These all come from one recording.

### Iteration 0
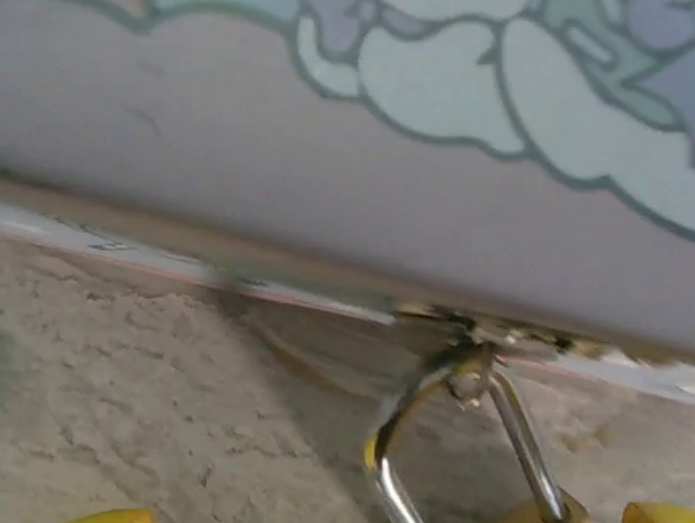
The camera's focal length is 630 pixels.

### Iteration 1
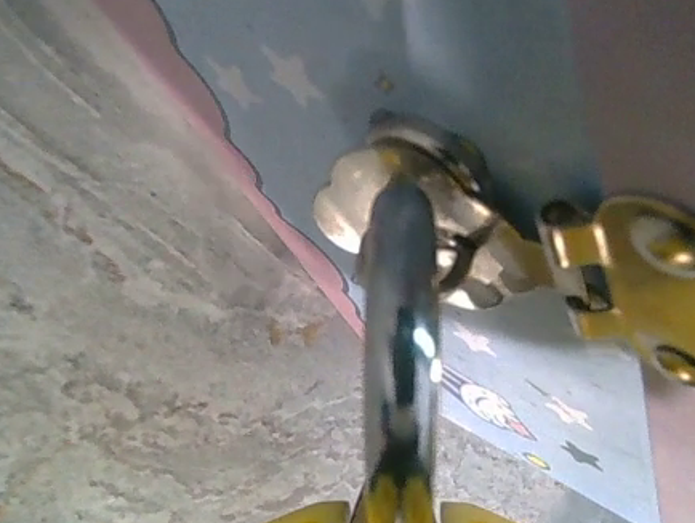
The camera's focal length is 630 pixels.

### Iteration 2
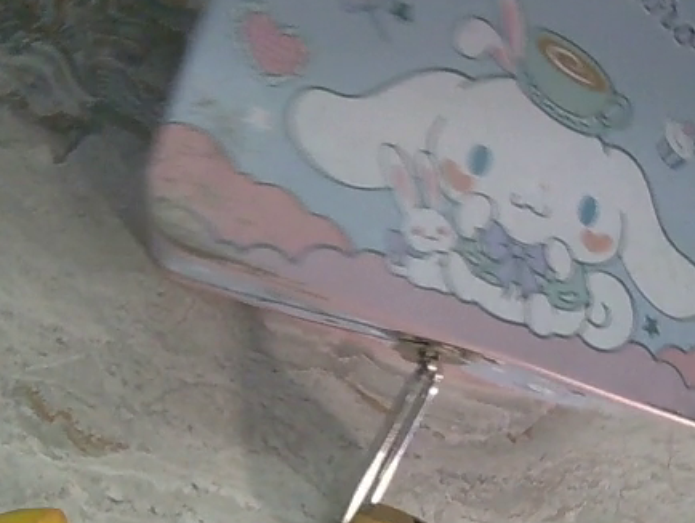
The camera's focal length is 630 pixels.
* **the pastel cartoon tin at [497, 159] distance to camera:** 0.159 meters
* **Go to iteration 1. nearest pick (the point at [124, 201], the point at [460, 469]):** the point at [124, 201]
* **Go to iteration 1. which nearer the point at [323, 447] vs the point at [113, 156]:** the point at [113, 156]
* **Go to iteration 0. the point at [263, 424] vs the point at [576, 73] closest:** the point at [576, 73]
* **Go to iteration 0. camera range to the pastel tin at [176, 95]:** 0.039 meters
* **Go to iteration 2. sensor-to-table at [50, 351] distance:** 0.188 meters
